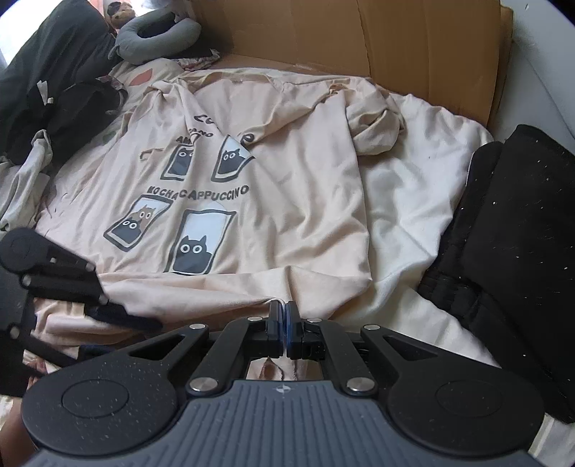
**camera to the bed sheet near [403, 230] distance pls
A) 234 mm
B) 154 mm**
A

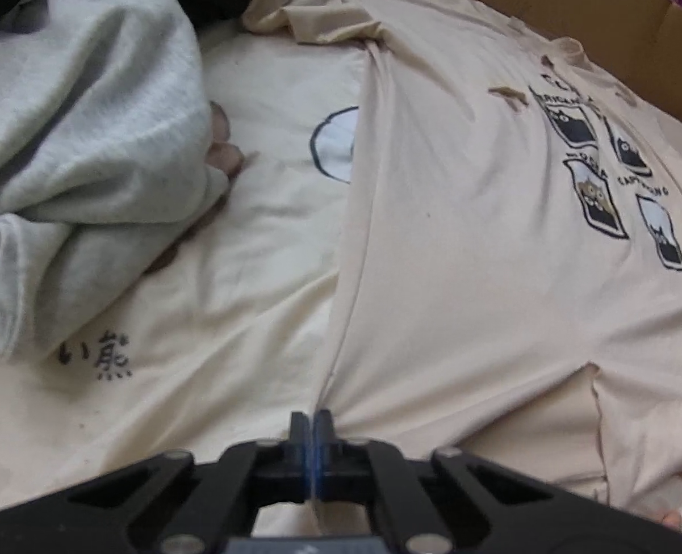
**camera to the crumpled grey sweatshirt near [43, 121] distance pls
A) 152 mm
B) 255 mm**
A

